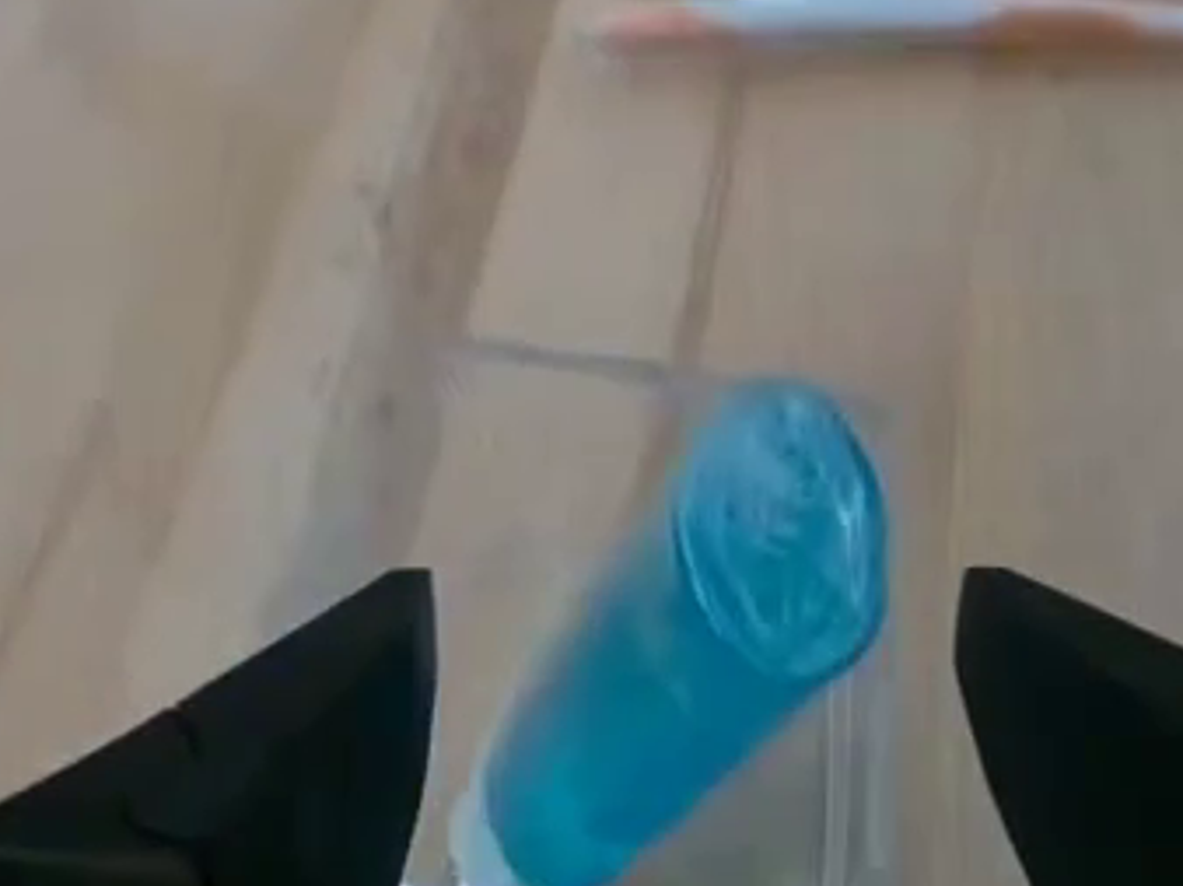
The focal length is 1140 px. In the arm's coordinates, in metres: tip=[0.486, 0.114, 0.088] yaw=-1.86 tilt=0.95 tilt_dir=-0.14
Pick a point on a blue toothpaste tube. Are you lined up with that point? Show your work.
Blue toothpaste tube: pixel (729, 642)
Where the gripper would land if it went straight down: (694, 611)
Error right in the image ≈ 0.003 m
Error up in the image ≈ -0.004 m
Image right, in the arm's axes = (cos(yaw), sin(yaw)) = (cos(-1.86), sin(-1.86)) = (-0.285, -0.958)
Image up, in the arm's axes = (-sin(yaw), cos(yaw)) = (0.958, -0.285)
Move = error right · image right + error up · image up = 0.003 · (-0.285, -0.958) + (-0.004) · (0.958, -0.285) = (-0.005, -0.002) m
Target = tip + move = (0.486, 0.114) + (-0.005, -0.002) = (0.481, 0.112) m
Length of the move = √((-0.005)² + (-0.002)²) = 0.005 m
Lined up (within 0.02 m)? 0.005 < 0.02, so yes
